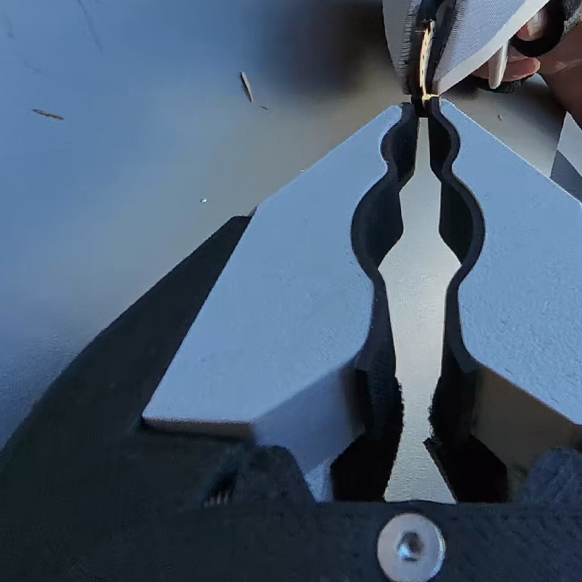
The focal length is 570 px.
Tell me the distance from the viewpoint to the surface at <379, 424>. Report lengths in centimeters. Approx. 16.1 centimeters
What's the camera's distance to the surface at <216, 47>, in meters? Approx. 0.165 meters
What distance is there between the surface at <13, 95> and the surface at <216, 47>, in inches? Approx. 2.3 inches
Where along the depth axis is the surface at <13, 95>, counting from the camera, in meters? Approx. 0.129 meters
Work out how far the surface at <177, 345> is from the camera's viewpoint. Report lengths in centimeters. Approx. 8.3 centimeters
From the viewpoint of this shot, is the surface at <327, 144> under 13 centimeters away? No
